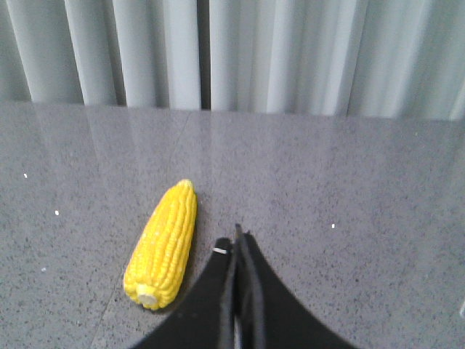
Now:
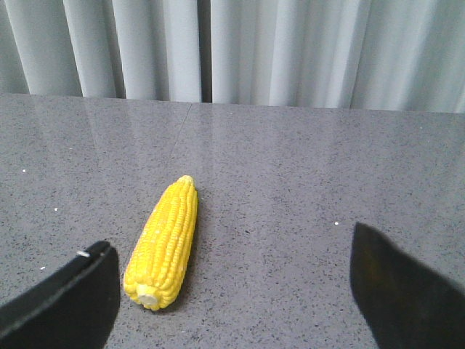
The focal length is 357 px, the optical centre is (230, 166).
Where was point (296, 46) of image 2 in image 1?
[293, 54]
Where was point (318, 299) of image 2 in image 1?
[315, 299]
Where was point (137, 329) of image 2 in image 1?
[137, 328]
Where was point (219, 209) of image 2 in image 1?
[218, 212]
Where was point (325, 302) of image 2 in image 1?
[322, 301]
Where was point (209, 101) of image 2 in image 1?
[208, 106]
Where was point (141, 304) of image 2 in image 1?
[140, 303]
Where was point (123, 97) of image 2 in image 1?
[124, 103]
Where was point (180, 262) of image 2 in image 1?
[179, 263]
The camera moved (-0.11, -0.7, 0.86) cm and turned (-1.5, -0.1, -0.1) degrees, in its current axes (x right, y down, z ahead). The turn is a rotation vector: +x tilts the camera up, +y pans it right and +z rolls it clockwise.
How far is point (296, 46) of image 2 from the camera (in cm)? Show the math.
Same point in image 1: (293, 54)
Lens distortion: small
With the camera's turn undone = (293, 54) rotated by (1.5, 0.1, 0.1) degrees = (294, 44)
Shift in x = 294 - 296 = -2 px, too small to triangulate
Depth by eye ~ 64.9 cm
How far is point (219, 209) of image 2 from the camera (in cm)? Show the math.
Same point in image 1: (218, 212)
Lens distortion: small
With the camera's turn undone = (218, 212) rotated by (1.5, 0.1, 0.1) degrees = (219, 203)
Shift in y = 203 - 209 = -6 px, too small to triangulate
Depth by eye ~ 43.9 cm
